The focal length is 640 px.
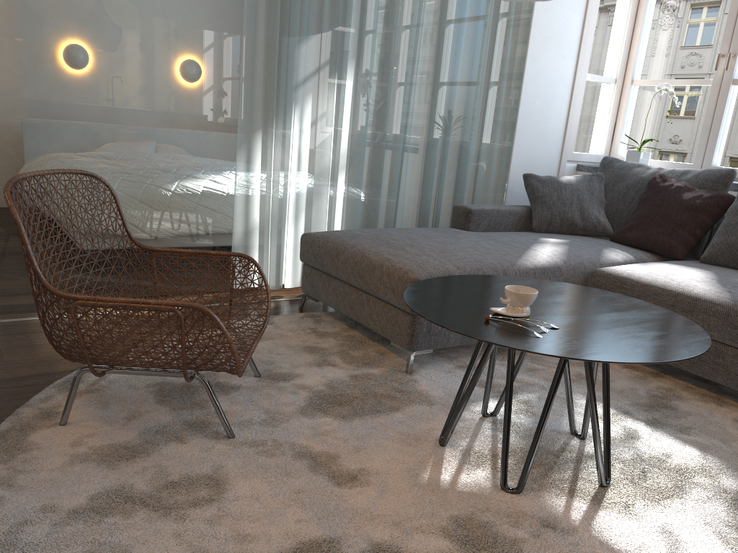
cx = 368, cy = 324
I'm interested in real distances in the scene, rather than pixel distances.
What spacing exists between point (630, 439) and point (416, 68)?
2.30 meters

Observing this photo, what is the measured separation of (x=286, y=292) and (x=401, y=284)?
112 centimetres

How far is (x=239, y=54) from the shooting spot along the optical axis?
2932mm

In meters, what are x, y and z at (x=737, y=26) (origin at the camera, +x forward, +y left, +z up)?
(3.72, -2.15, 1.74)

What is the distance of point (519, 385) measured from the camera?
2.51m

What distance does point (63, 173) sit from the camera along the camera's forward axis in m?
2.04

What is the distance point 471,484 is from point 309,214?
2.00 m

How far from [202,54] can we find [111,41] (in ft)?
1.26

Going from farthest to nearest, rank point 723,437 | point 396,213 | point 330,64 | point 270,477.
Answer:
point 396,213 → point 330,64 → point 723,437 → point 270,477

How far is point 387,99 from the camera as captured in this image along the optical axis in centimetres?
342

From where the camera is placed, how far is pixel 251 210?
319 cm

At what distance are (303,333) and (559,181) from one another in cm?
184

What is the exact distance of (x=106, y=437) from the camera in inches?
72.6

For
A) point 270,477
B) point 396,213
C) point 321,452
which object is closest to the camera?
point 270,477

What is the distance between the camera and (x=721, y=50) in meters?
3.81

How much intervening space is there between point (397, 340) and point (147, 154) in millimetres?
1405

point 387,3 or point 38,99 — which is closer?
point 38,99

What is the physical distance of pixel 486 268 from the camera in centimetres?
263

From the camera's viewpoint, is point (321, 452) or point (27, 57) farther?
point (27, 57)

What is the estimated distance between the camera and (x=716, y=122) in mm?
3870

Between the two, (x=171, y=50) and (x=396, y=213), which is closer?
(x=171, y=50)

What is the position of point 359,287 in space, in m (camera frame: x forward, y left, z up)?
(2.75, 0.04, 0.16)

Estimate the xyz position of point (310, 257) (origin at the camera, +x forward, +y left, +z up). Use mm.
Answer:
(3077, 284, 324)
